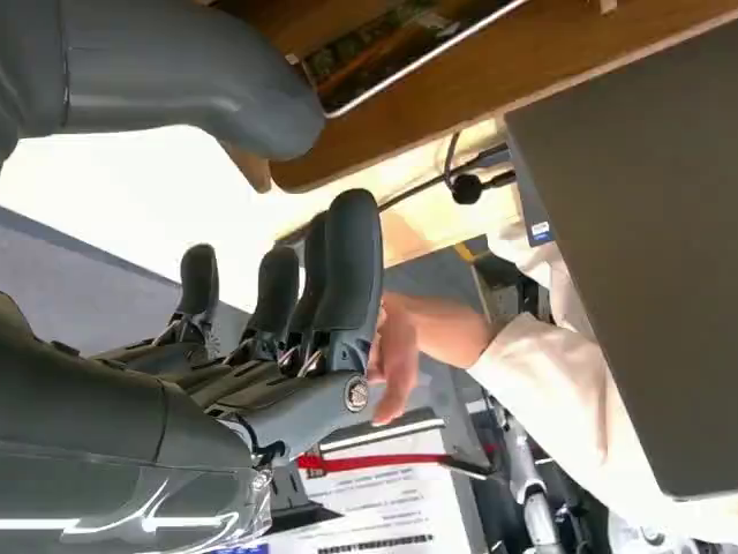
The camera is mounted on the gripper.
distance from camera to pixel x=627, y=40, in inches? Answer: 5.0 inches
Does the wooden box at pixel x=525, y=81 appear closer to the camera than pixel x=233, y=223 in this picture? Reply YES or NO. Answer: YES
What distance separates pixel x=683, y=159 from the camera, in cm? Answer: 28.2 centimeters
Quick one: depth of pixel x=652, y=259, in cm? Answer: 25.9 centimeters
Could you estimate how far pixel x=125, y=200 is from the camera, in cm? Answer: 37.0 centimeters
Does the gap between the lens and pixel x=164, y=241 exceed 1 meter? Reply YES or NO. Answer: NO
